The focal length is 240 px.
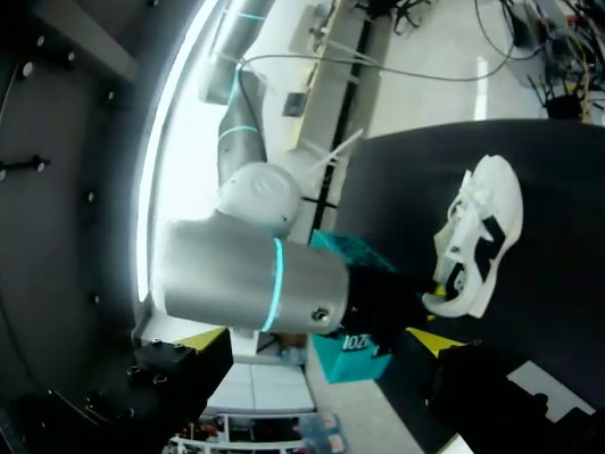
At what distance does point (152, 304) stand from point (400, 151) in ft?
13.678

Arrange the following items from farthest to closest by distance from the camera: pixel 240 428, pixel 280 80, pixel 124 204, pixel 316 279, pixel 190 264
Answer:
pixel 280 80 > pixel 124 204 > pixel 240 428 > pixel 316 279 > pixel 190 264

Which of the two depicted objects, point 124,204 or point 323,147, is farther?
point 323,147

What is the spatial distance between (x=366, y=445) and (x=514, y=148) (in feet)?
7.582

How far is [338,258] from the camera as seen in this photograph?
0.245m

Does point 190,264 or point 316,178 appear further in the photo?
point 316,178

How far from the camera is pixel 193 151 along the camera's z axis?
9.366 feet

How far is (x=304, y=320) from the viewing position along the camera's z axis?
8.40 inches

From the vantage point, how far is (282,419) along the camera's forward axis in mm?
2291

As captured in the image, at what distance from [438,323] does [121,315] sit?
4022 mm

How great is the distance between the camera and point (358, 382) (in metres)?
1.798

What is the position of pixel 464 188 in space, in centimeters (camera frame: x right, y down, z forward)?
(26.2, -6.8, 32.4)

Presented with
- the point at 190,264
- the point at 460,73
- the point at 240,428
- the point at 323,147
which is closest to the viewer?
the point at 190,264

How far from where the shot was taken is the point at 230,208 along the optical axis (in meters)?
0.250

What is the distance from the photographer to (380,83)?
7.865 feet

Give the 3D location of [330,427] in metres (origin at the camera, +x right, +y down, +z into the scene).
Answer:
(0.244, 2.036, 1.810)

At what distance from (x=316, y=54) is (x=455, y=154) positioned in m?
3.018

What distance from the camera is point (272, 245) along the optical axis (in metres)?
0.221

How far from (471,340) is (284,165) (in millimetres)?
3062

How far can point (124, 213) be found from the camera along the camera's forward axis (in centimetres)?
256.0

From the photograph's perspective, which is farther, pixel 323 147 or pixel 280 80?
pixel 323 147

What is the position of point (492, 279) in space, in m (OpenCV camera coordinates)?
(0.315, 0.083, 0.300)

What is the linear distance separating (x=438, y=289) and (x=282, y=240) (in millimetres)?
257
